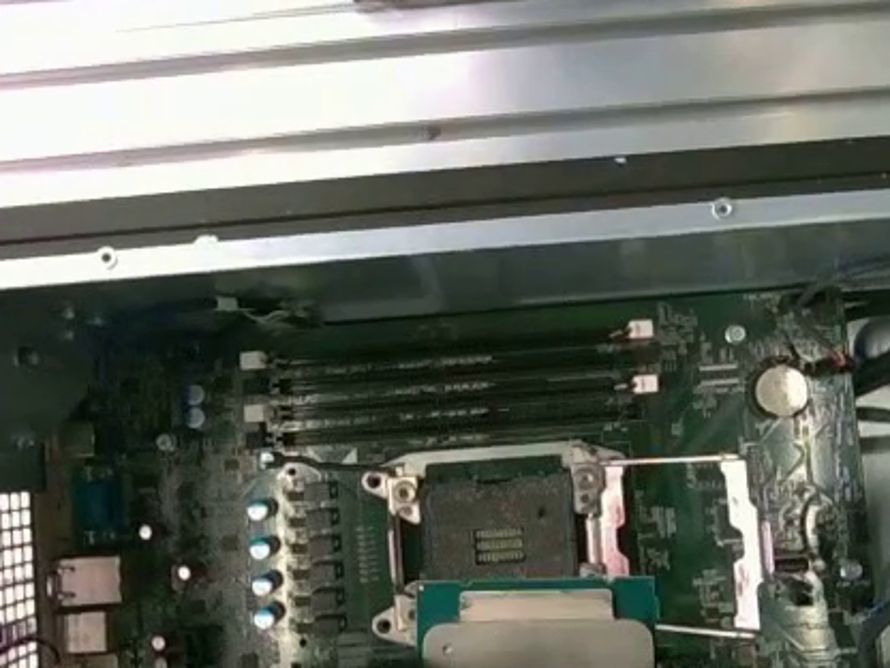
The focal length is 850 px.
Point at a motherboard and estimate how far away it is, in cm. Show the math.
Position in the image: (274, 476)
Edges: (71, 538), (865, 538)
Apparent size = 865 - 71 = 794 px
Real size ≈ 30.1 cm
Depth = focal length · real size / apparent size = 850 · 30.1 / 794 = 32.2 cm
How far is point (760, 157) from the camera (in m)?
0.19
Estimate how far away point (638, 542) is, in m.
0.33
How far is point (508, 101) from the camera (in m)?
0.37
